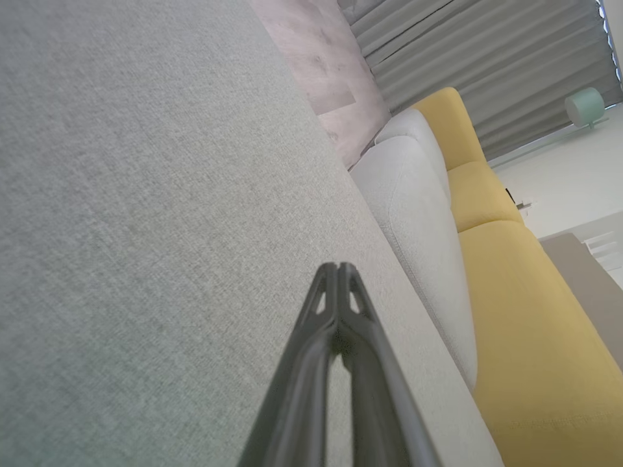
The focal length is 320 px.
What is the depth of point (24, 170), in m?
0.108
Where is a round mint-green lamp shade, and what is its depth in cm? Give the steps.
Location: (585, 107)
Edge pixels: (578, 92), (593, 123)
Span in pixels = √((593 - 578)² + (123 - 92)²) = 34 px
True span ≈ 28.5 cm
Distance from the camera = focal length × true span / span in pixels = 320 × 28.5 / 34 = 268.2 cm
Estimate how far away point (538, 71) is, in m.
2.909
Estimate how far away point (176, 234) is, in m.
0.149
